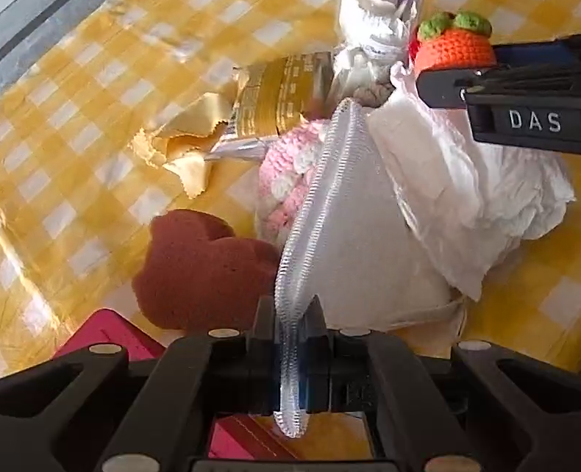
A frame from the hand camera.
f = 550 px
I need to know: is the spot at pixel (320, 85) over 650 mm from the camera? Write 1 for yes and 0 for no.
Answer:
0
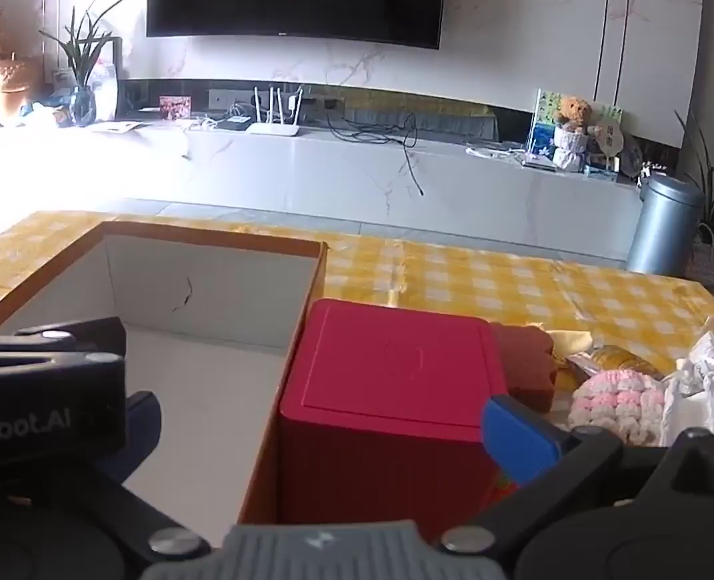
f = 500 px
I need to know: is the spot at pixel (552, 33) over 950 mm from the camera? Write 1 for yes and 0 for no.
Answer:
1
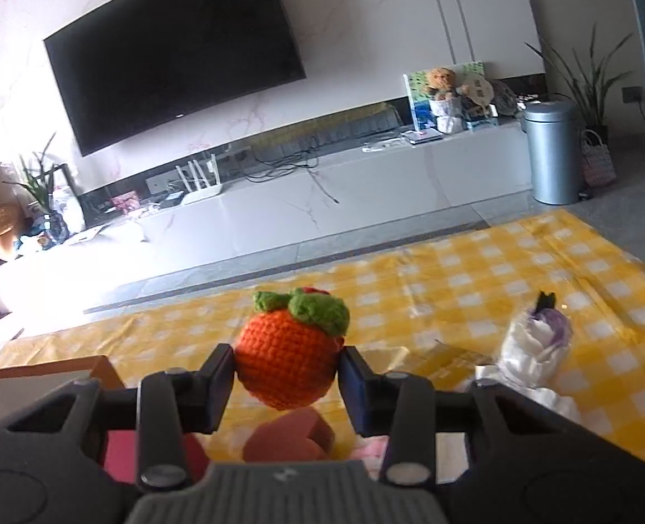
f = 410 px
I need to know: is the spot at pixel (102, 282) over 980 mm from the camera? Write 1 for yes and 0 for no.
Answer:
1
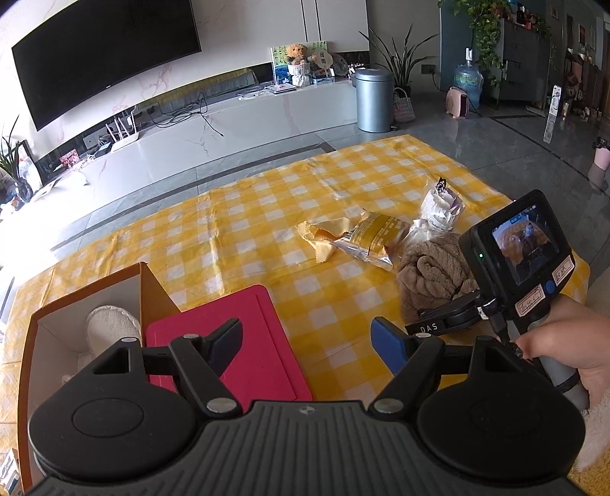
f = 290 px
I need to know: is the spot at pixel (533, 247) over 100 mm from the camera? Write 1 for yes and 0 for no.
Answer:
1
